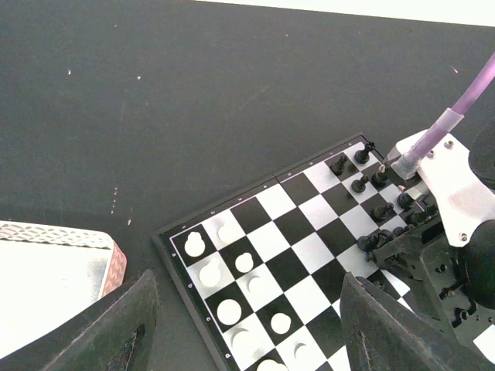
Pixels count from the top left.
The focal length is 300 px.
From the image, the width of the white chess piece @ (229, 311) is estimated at 1.9 cm.
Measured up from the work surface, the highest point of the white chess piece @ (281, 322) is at 2.0 cm.
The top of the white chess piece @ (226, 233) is 2.0 cm above the work surface.
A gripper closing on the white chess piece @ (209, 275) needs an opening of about 1.9 cm.
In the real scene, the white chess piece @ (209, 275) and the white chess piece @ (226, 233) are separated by 4.3 cm, point to point.
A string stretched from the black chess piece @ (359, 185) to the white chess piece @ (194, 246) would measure 18.8 cm.
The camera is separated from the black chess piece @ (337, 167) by 34.1 cm.
